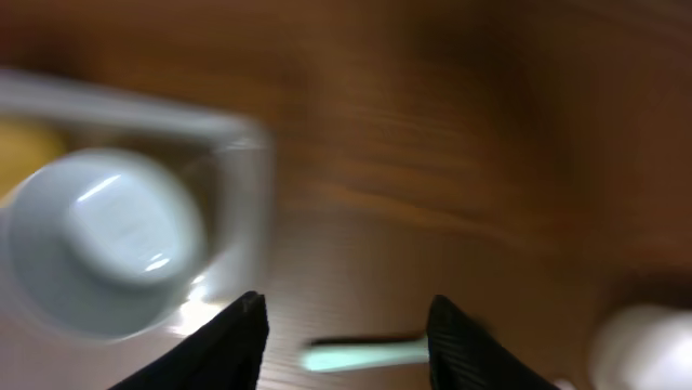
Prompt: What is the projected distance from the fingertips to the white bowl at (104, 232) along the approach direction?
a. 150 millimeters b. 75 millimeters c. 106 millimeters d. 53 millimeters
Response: a

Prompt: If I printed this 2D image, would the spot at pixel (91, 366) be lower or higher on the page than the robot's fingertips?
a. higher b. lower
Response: b

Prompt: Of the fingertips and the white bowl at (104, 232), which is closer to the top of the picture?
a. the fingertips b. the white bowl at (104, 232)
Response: b

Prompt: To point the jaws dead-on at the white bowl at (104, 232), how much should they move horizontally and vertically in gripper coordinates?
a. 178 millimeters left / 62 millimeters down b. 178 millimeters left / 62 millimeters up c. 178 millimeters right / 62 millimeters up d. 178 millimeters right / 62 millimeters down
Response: a

